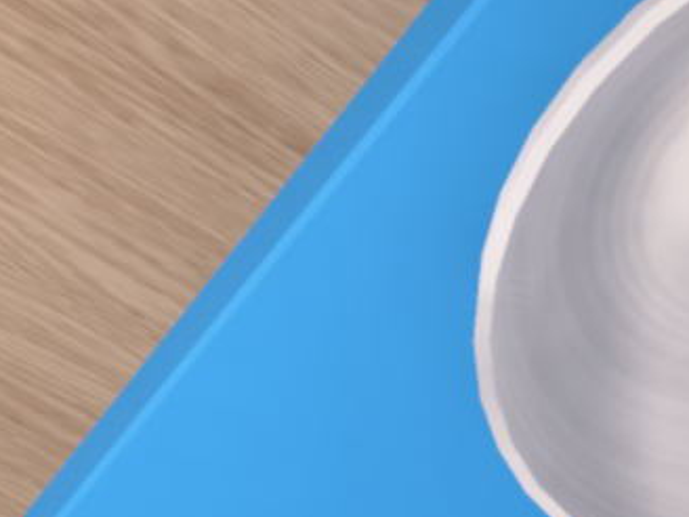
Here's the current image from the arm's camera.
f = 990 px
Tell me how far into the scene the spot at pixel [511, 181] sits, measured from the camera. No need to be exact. ~19 cm
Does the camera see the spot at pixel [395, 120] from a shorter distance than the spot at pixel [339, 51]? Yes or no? yes
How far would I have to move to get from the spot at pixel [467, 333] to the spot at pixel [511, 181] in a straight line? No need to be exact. ~8 cm
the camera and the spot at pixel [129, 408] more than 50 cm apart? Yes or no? no
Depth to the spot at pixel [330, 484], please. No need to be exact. ~28 cm
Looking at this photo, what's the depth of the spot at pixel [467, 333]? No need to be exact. ~26 cm
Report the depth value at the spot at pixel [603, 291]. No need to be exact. ~25 cm
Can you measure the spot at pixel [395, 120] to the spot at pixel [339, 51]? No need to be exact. ~78 cm
